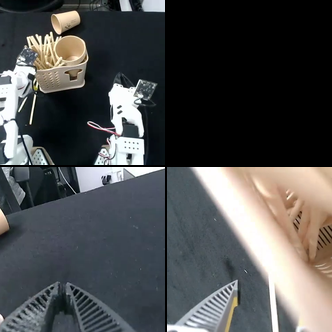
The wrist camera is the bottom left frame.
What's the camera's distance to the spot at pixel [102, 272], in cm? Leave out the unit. 24.4
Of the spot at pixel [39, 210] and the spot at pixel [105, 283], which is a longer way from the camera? spot at pixel [39, 210]
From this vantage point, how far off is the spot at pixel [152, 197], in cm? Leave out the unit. 32.4
